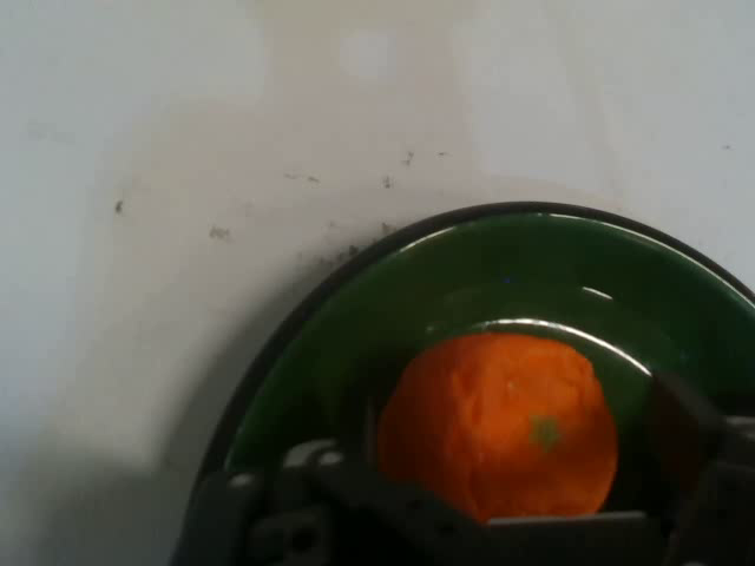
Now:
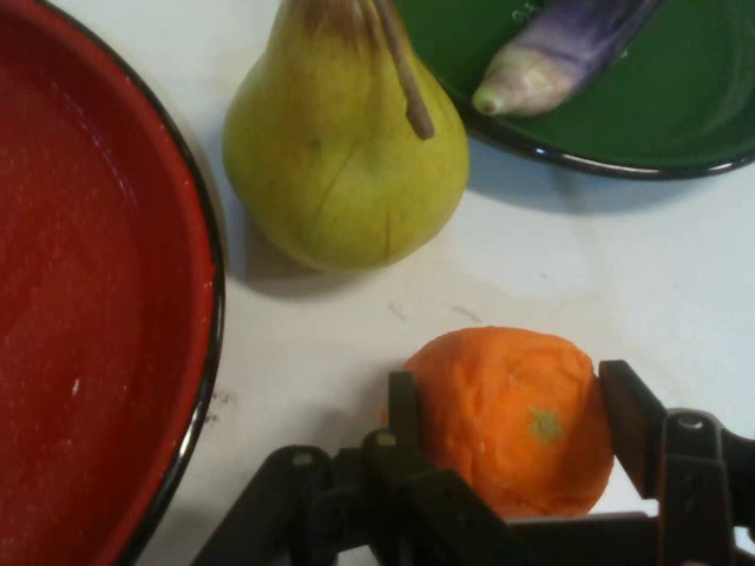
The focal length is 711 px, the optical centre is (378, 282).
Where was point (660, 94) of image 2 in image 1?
out of view
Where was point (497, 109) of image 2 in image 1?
out of view
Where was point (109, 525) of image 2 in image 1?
out of view
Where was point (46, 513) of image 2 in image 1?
out of view
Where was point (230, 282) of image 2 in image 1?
out of view
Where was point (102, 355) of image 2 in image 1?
out of view
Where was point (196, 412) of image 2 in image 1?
out of view
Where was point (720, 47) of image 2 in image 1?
out of view
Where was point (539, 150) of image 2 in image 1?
out of view
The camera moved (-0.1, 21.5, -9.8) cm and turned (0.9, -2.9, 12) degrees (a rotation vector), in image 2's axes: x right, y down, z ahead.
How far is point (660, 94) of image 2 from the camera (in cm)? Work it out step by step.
Same point in image 1: out of view, so can't triangulate
Estimated depth: about 30.0 cm
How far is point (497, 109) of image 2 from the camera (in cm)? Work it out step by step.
Same point in image 1: out of view, so can't triangulate
Estimated depth: about 23.9 cm
